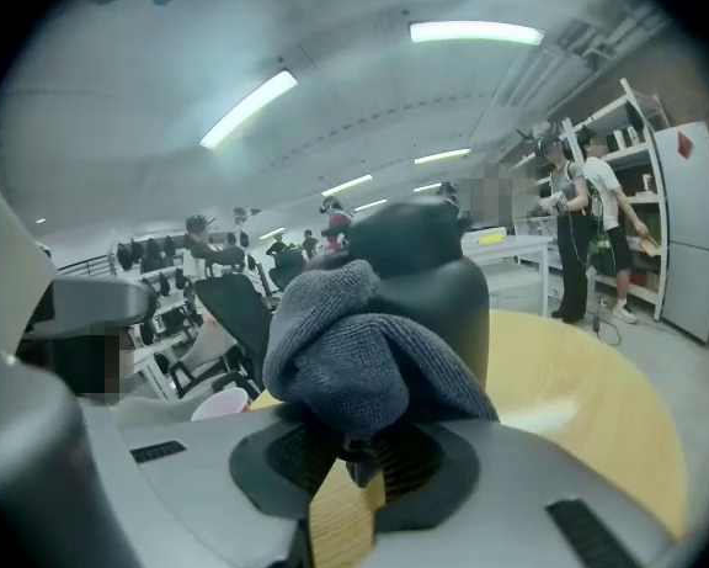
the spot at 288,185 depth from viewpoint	13.6 feet.
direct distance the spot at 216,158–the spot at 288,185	6.7 feet.
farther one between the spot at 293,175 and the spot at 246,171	The spot at 293,175.
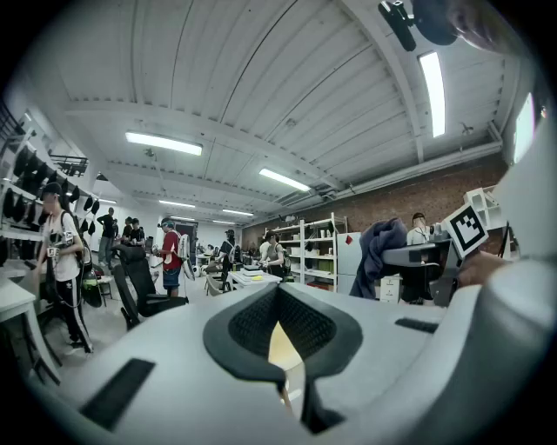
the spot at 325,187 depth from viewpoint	11.4 feet.
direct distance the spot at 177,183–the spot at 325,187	14.4 feet.
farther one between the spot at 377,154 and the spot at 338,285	The spot at 338,285.
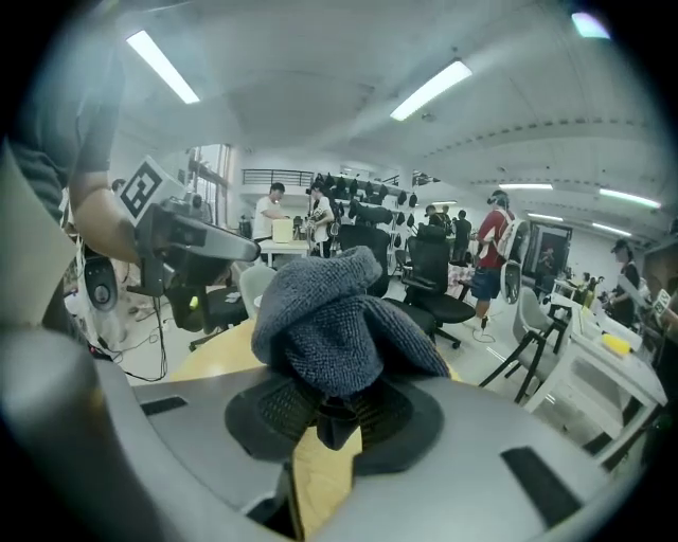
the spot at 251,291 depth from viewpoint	2.3 feet.
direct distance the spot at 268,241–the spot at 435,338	7.4 feet.
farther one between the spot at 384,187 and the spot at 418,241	The spot at 384,187.
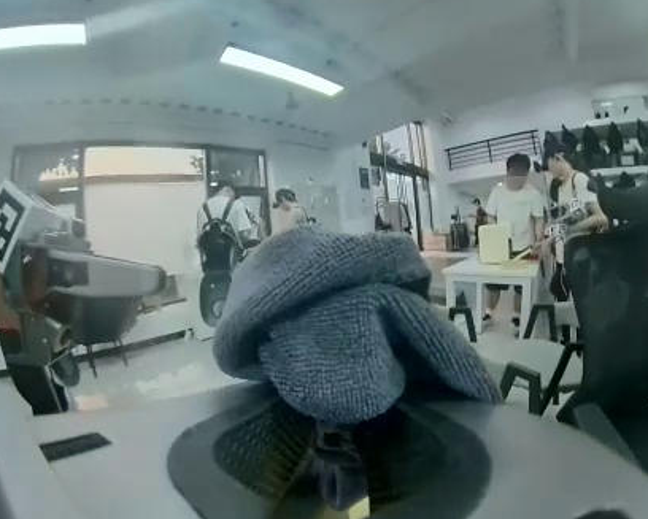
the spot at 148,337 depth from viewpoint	8.7 feet.
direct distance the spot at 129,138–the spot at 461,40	13.3 feet.
